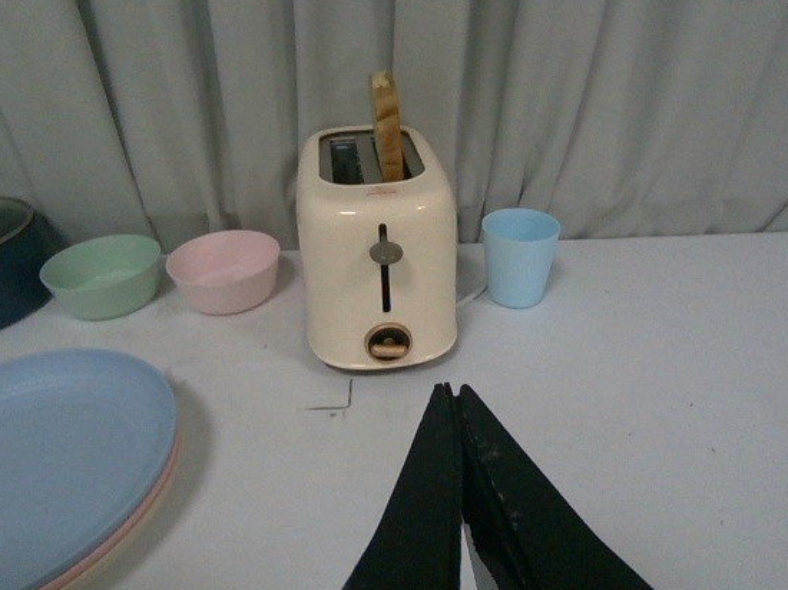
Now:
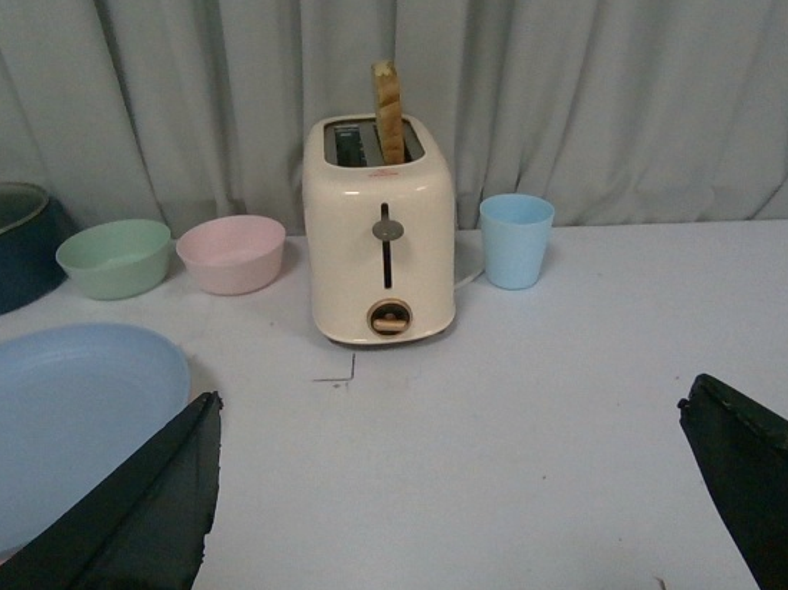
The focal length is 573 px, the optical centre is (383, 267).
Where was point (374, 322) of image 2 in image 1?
[372, 348]
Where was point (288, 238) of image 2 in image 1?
[283, 253]
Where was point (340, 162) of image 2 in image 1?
[336, 178]
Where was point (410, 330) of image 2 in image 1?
[410, 354]
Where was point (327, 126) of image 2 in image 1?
[322, 139]
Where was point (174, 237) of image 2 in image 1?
[164, 252]
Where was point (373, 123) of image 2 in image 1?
[370, 136]
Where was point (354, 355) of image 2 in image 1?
[352, 381]
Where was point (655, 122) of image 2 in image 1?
[664, 132]
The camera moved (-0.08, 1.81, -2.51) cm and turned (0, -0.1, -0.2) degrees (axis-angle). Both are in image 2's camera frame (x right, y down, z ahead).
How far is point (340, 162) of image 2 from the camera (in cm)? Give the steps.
In image 1: (336, 178)
Lens distortion: small
With the camera's turn undone = (336, 178) rotated by (0, 0.1, 0.2) degrees = (337, 178)
Disparity in y = 178 - 162 = 16 px
Pixels from centre = 178 - 267 = -89 px
Depth = (focal length * move down - pixels from centre * move ahead) / disparity = (573 * 1.81 - (-89) * (-2.51)) / 16 = (1037.13 - 223.39) / 16 = 813.74 / 16 = 50.9 cm
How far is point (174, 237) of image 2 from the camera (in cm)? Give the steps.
In image 1: (164, 252)
Lens distortion: small
With the camera's turn undone = (164, 252) rotated by (0, 0.1, 0.2) degrees = (165, 251)
Disparity in y = 251 - 237 = 14 px
Pixels from centre = 251 - 267 = -16 px
Depth = (focal length * move down - pixels from centre * move ahead) / disparity = (573 * 1.81 - (-16) * (-2.51)) / 14 = (1037.13 - 40.16) / 14 = 996.97 / 14 = 71.2 cm
